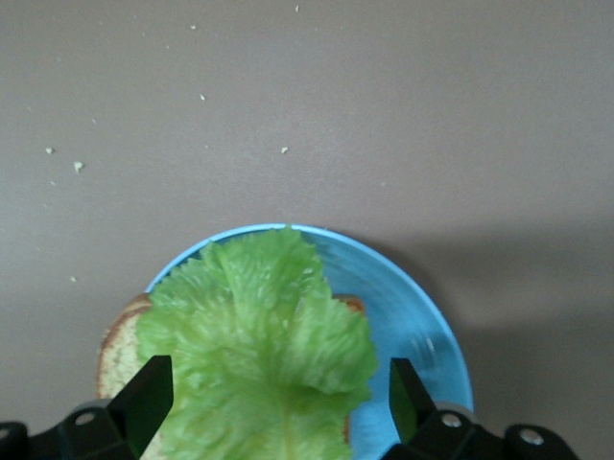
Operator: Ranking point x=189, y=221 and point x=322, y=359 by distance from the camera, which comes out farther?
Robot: point x=189, y=221
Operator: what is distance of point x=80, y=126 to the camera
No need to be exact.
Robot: approximately 25 centimetres
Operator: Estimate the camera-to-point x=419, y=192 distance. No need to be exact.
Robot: approximately 21 centimetres
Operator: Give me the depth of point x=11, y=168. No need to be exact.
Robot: approximately 26 centimetres
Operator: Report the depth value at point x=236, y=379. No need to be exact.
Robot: approximately 19 centimetres
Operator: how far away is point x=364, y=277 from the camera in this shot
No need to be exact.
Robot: approximately 20 centimetres
